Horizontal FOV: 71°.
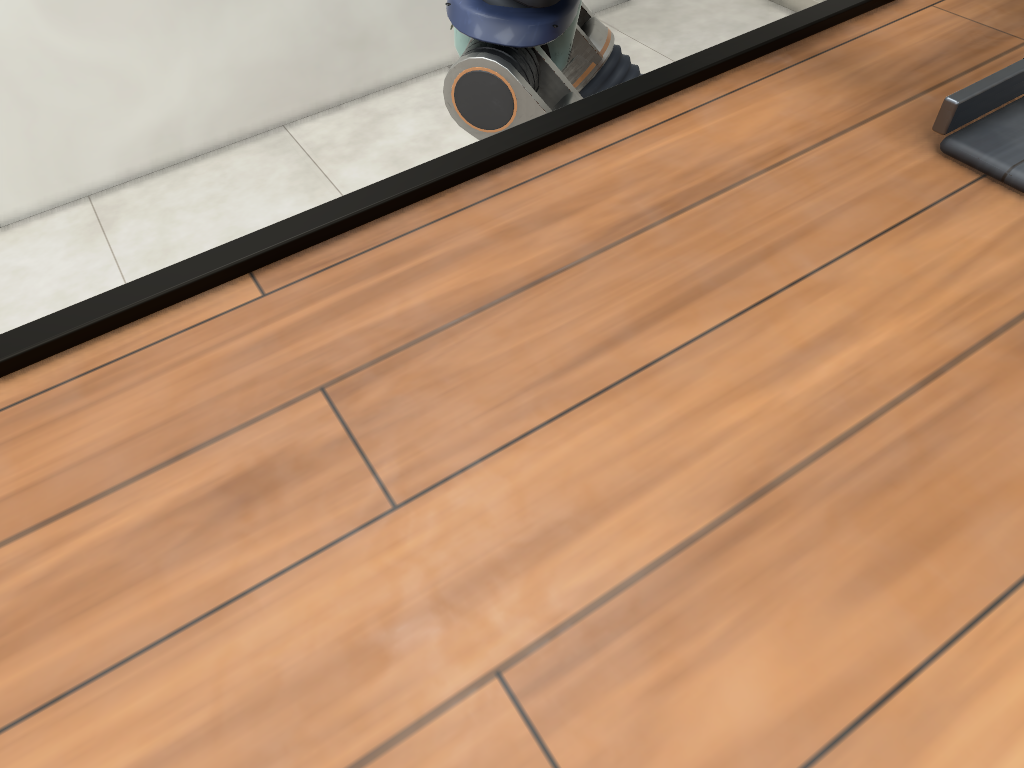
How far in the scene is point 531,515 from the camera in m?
0.399

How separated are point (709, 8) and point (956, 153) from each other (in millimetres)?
2352

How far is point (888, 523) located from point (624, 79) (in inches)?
42.87

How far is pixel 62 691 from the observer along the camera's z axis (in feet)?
1.158

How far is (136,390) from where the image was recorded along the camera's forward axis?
0.479m

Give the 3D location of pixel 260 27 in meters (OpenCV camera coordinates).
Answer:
(-0.717, -1.016, 2.027)

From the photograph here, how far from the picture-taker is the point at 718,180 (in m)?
0.588

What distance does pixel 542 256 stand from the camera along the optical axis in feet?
1.773

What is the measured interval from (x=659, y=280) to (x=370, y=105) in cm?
203.7

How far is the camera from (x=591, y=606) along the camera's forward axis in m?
0.363

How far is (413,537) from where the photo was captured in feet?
1.296

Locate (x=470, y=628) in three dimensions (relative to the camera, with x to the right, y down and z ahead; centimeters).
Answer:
(-2.1, 12.4, 36.0)

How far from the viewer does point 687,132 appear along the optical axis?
63.6cm

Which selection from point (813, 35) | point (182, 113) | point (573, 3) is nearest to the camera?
point (813, 35)

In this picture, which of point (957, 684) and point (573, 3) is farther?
point (573, 3)

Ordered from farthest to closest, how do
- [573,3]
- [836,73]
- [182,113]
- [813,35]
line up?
1. [182,113]
2. [573,3]
3. [813,35]
4. [836,73]

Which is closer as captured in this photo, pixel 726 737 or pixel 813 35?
pixel 726 737

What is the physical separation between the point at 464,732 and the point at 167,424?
274 mm

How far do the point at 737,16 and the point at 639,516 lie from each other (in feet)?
8.671

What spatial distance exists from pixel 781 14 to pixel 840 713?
9.027 feet

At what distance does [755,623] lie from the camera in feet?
1.157

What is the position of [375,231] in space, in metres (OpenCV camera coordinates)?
(-0.110, -0.123, 0.573)

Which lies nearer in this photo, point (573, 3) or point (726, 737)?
point (726, 737)
